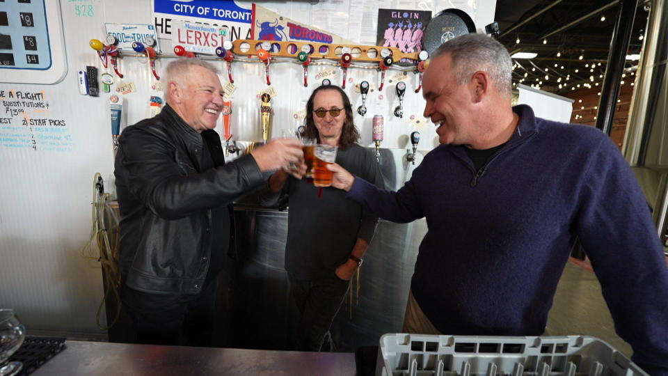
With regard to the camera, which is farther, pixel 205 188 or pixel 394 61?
pixel 394 61

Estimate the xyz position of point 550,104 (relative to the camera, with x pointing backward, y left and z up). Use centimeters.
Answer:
(-273, -200, 77)

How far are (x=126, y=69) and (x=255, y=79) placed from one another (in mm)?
1111

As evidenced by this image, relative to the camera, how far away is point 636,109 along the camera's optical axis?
2973 mm

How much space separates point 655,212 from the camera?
2775 mm

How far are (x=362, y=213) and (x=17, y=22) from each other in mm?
3254

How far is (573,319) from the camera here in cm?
326

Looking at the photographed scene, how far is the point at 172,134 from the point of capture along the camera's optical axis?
4.54 ft

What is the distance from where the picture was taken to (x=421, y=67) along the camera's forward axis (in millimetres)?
2502

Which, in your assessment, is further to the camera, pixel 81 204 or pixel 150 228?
pixel 81 204

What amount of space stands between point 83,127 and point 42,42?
29.2 inches

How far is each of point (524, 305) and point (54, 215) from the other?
3689 mm

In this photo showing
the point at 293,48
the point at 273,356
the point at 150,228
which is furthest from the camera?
the point at 293,48

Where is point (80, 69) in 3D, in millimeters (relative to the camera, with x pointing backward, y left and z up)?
(-2576, 2216, 1037)

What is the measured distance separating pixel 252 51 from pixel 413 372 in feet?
8.41

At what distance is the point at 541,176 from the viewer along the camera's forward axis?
1.02 m

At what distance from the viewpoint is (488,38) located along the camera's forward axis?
1.13 meters

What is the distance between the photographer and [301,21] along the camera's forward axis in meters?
2.57

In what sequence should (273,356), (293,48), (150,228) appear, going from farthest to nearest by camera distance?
1. (293,48)
2. (150,228)
3. (273,356)

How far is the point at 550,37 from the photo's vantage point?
7320mm

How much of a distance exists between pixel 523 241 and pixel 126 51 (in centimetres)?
317

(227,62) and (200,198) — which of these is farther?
(227,62)

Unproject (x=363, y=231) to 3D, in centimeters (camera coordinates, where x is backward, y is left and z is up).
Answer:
(-181, -18, -27)
